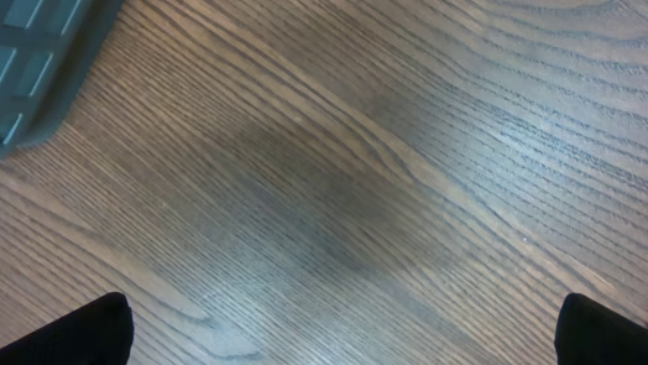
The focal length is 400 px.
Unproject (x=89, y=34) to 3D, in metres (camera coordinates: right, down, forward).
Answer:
(-0.130, -0.082, 0.224)

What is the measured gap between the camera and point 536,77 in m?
0.21

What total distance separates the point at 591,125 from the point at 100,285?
0.32 m

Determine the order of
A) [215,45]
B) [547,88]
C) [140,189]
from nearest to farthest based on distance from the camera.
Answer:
[547,88] → [215,45] → [140,189]

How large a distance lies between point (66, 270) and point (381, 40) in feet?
0.83

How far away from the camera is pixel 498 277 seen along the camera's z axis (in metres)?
0.23

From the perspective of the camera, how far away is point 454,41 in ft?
0.71

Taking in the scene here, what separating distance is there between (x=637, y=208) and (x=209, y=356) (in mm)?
274

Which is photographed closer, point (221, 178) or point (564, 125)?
point (564, 125)

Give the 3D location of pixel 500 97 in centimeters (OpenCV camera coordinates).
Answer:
(9.8, -4.7, 21.7)

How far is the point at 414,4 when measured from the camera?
0.710 ft

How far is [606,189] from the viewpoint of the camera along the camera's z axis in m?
0.22

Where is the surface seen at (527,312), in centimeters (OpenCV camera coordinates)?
(12.0, 7.6, 23.2)

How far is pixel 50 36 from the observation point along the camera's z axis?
192 mm

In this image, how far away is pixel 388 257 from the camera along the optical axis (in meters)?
0.24

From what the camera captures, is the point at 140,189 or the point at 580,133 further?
the point at 140,189

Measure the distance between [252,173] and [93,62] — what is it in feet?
0.39

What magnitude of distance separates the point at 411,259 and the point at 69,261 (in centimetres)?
22.4

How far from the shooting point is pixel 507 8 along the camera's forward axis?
0.687 ft

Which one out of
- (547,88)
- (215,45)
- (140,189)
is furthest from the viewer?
(140,189)

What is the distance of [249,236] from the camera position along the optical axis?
0.25 meters

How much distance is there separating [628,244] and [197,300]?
0.854ft
